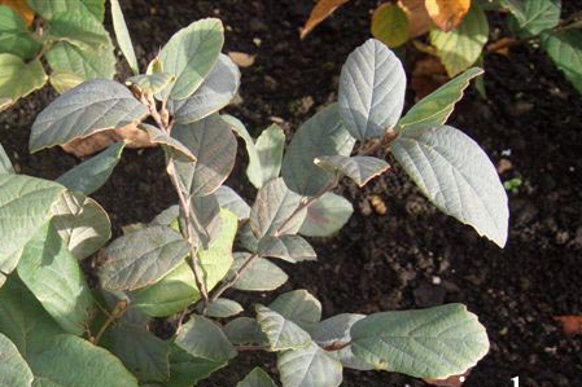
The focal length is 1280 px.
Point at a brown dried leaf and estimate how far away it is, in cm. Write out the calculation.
Location: (108, 140)
Opposite edges: (61, 148), (149, 135)
Span in the image = sqrt((149 - 61)^2 + (148 - 135)^2) = 89 px
True span: about 5.5 cm
Distance = focal length * true span / span in the image = 1280 * 5.5 / 89 = 79.1 cm
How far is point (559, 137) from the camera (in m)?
0.83
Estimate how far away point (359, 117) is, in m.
0.52
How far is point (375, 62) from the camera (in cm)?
52.1
